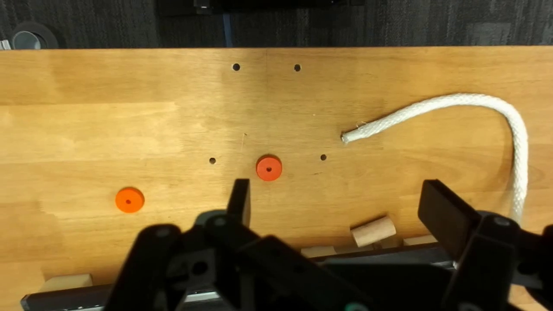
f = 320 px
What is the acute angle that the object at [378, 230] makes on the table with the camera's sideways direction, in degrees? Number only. 20
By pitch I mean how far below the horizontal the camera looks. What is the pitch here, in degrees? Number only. 72
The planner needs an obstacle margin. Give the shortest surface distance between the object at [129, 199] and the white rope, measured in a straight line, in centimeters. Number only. 29
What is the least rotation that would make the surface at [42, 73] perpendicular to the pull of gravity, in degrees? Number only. 0
